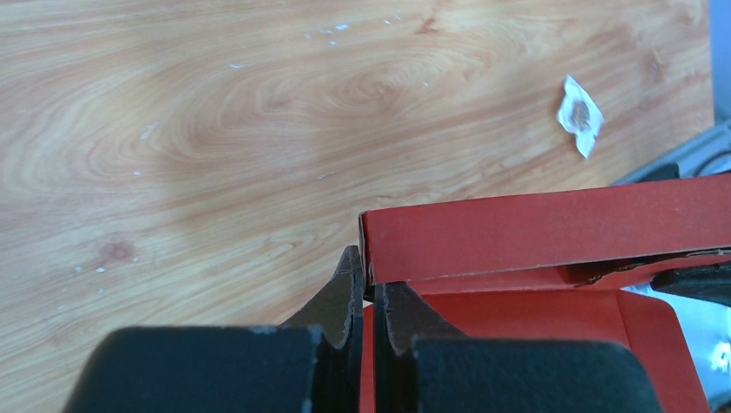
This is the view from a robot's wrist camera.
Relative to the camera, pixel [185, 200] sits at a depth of 22.2 cm.
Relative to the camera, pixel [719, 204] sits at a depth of 11.0 cm.
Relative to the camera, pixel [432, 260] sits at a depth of 10.5 cm.
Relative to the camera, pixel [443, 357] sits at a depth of 3.1 cm.
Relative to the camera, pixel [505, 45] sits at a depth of 33.4 cm.
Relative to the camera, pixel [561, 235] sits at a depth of 10.7 cm.
